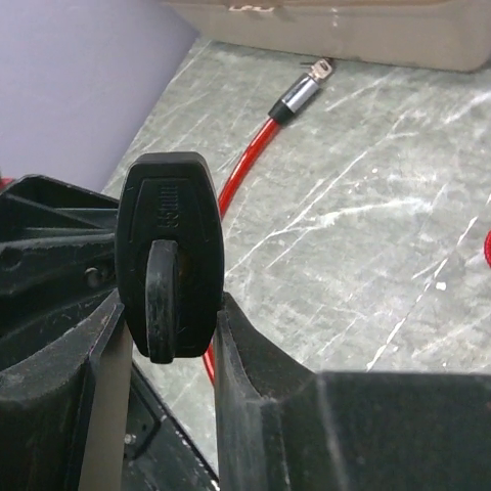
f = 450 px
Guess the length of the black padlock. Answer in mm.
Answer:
56mm
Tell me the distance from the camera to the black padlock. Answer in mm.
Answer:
120mm
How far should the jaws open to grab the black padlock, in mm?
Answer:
29mm
